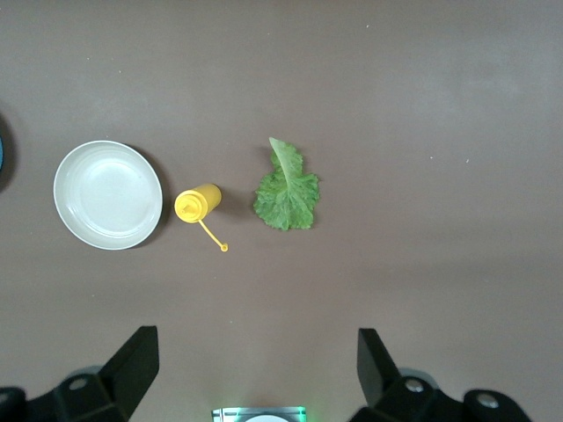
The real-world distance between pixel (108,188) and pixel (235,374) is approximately 44.4 cm.
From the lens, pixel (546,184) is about 60.9 cm away.
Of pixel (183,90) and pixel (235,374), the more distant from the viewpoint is pixel (235,374).
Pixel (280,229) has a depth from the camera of 63.7 cm.
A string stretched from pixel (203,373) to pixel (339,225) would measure 41.3 cm.
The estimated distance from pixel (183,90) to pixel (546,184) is 67.2 cm.
